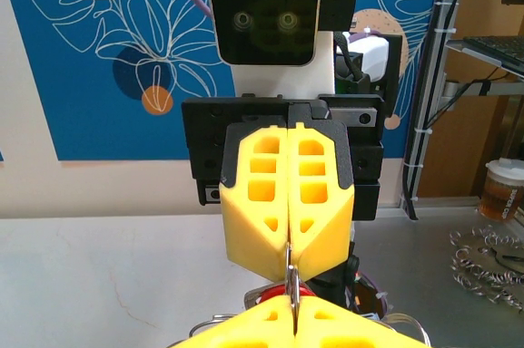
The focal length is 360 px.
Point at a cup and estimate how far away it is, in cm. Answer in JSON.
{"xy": [509, 177], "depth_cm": 77.7}
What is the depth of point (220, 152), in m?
0.182
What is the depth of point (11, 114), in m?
0.720
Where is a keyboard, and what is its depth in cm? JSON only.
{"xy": [519, 50], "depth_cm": 63.2}
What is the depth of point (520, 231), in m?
0.792
